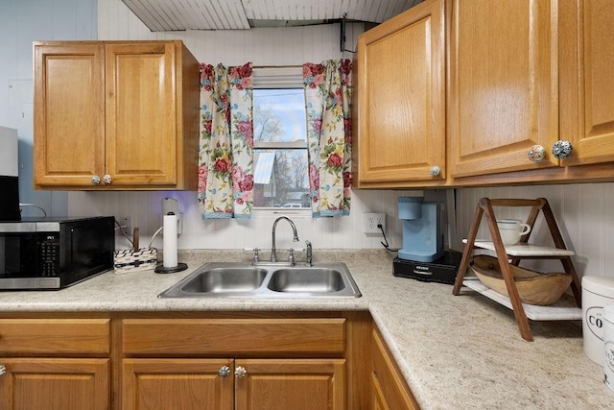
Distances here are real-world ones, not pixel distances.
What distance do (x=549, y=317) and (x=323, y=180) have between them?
1218 mm

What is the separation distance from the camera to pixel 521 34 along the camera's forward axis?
74 cm

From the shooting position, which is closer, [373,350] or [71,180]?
[373,350]

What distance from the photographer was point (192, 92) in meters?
1.67

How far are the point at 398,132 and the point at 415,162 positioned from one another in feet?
0.53

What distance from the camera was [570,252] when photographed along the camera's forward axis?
2.77 feet

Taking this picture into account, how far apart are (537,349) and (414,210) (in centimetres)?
78

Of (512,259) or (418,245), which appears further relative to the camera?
(418,245)

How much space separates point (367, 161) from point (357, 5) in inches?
33.6

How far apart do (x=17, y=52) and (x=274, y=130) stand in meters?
1.75

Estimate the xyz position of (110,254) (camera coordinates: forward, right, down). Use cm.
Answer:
(164, -111, 28)

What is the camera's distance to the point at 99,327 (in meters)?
1.13

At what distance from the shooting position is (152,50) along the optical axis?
1484mm

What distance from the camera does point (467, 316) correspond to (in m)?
0.95

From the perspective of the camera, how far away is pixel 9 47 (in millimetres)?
1886

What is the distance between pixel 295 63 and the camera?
1833 mm

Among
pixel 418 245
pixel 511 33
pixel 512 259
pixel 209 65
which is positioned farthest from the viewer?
pixel 209 65

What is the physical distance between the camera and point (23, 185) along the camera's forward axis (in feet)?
6.15

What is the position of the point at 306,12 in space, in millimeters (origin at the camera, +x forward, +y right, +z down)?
(1608, -3, -1064)

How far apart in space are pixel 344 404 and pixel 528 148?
3.55 feet

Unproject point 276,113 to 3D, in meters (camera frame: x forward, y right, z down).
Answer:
(1.90, -0.20, -0.60)

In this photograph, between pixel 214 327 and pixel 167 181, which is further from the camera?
pixel 167 181

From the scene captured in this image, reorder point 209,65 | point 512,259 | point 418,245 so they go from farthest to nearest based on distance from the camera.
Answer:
point 209,65 → point 418,245 → point 512,259
